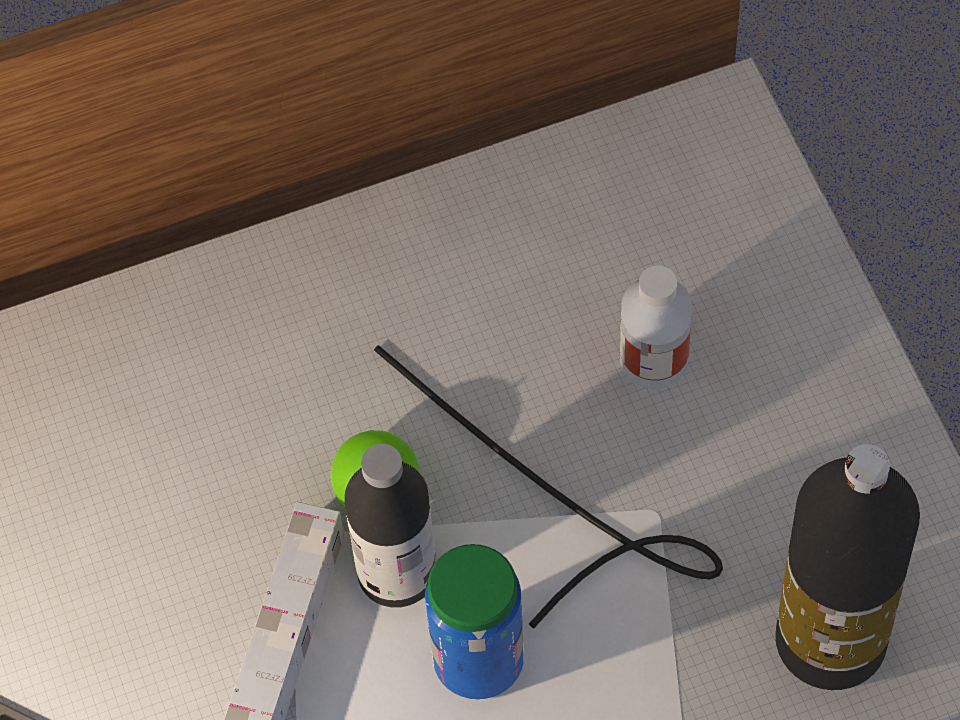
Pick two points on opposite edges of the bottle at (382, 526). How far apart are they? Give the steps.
Actual span ≈ 6.2 cm
Edges: (349, 531), (431, 519)
Apparent span = √((431 − 349)² + (531 − 519)²) = 83 px
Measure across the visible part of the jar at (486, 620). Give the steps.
Actual span ≈ 6.9 cm
Edges: (428, 623), (521, 619)
Apparent span = √((521 − 428)² + (623 − 619)²) = 93 px
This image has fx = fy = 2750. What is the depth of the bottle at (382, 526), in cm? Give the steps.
Distance = focal length × actual span ÷ apparent span = 2750 × 6.2 ÷ 83 = 205.4 cm
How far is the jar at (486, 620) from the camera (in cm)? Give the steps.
Distance = focal length × actual span ÷ apparent span = 2750 × 6.9 ÷ 93 = 204.0 cm
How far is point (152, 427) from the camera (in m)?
2.271
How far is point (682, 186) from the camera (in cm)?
236.5
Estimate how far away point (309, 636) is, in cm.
216.8
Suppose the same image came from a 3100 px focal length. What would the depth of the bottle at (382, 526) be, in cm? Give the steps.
Distance = focal length × actual span ÷ apparent span = 3100 × 6.2 ÷ 83 = 231.6 cm
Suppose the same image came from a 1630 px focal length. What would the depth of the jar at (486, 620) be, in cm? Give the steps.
Distance = focal length × actual span ÷ apparent span = 1630 × 6.9 ÷ 93 = 120.9 cm
